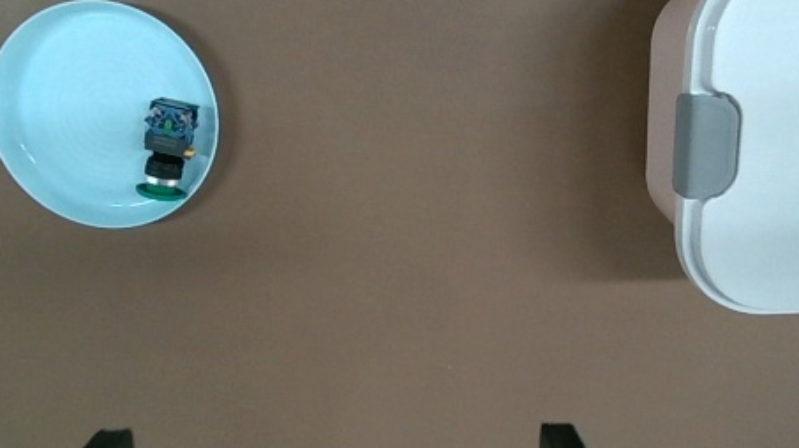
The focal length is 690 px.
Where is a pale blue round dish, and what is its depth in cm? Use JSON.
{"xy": [83, 66], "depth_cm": 54.8}
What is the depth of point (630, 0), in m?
0.537
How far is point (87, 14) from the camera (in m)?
0.536
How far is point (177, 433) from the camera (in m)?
0.637
